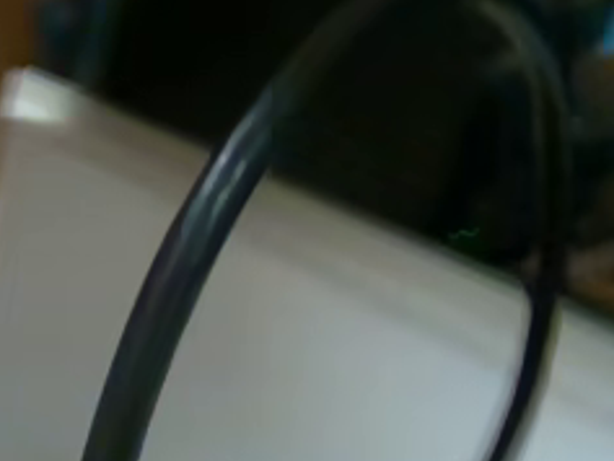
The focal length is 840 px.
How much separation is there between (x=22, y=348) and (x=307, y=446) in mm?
243

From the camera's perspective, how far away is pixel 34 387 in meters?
0.61

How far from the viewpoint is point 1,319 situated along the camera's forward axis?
2.068 ft

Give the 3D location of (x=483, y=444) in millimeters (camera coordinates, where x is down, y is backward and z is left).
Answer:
(114, -479, -90)

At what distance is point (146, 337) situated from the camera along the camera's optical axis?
8.6cm

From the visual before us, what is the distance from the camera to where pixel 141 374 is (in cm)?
8.5

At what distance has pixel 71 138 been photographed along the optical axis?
59.6 centimetres

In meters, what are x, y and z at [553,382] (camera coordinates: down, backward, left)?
(0.078, -0.465, -0.120)

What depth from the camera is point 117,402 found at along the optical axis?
85mm

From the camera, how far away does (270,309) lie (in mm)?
529

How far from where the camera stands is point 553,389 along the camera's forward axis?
46.5 cm

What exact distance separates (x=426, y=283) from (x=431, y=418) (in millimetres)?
74

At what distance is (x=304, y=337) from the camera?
0.52 meters

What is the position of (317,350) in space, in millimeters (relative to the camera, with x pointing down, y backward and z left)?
(72, -516, -4)
